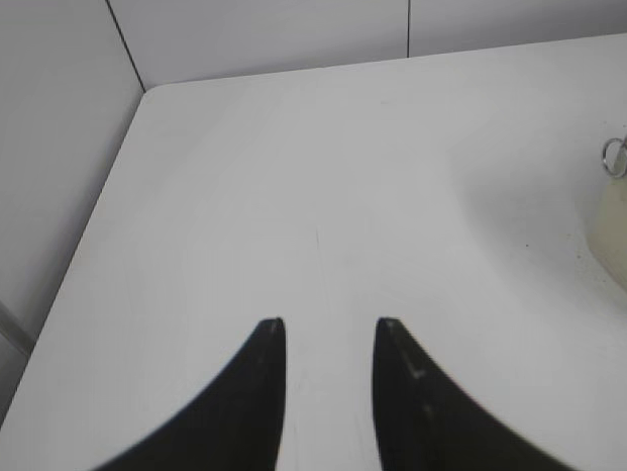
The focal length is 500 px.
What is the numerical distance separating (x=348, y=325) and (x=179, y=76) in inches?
20.60

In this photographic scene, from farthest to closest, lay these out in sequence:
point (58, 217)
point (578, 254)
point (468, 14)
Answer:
point (468, 14) → point (58, 217) → point (578, 254)

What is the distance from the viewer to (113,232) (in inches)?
21.07

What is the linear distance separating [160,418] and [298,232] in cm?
20.8

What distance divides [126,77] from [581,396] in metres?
0.682

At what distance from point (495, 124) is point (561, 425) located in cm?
34.5

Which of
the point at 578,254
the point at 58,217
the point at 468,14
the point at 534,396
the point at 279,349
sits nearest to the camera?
the point at 279,349

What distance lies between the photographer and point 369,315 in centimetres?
42.5

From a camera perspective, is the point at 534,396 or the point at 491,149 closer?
the point at 534,396

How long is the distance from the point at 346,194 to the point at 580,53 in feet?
1.284

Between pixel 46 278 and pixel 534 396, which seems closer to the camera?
pixel 534 396

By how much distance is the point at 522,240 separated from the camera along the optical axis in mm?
460

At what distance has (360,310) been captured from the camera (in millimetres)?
429

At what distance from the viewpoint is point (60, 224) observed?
0.545 metres

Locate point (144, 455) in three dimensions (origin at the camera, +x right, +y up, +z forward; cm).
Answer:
(-2.2, -2.9, 6.7)

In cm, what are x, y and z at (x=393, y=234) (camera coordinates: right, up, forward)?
(7.8, 0.1, 48.3)

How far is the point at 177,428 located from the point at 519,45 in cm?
73.4

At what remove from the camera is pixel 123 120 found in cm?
70.2

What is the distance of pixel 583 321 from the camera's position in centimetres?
39.8

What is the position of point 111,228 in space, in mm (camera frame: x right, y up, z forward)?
(-218, 7, 539)

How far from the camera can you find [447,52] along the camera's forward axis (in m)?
0.751

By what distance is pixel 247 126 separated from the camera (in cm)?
63.5

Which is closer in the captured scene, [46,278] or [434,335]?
[434,335]
